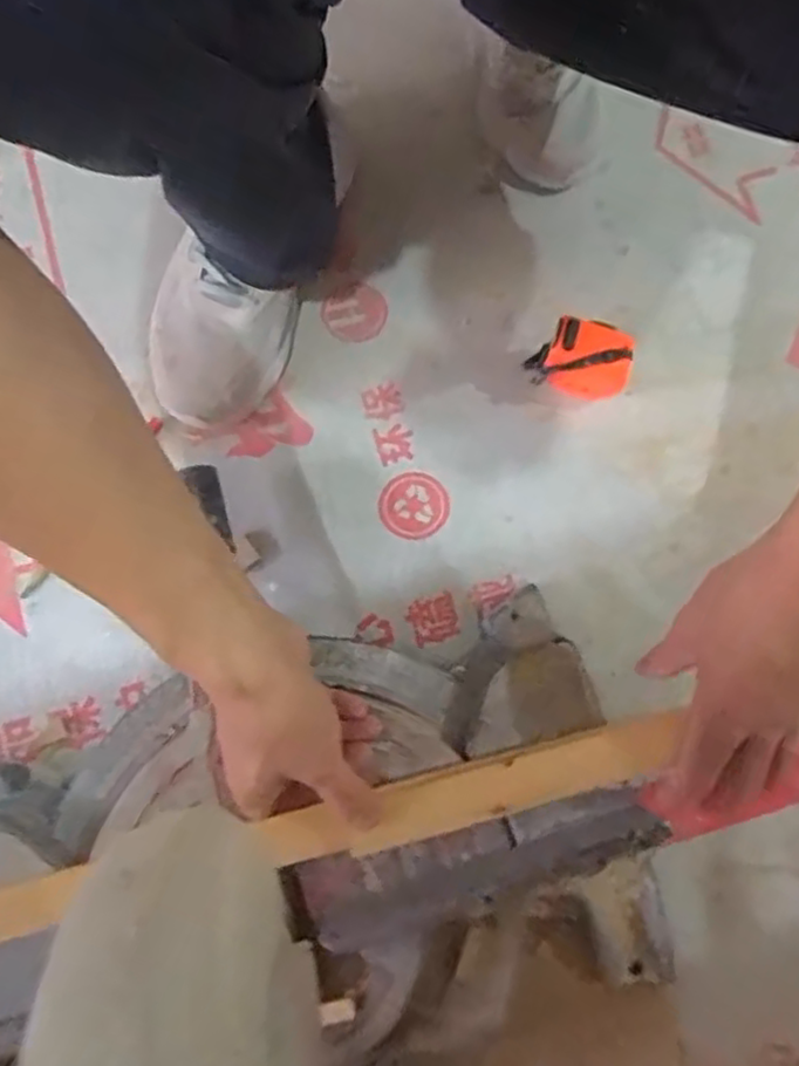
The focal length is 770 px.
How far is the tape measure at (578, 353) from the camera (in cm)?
59.6
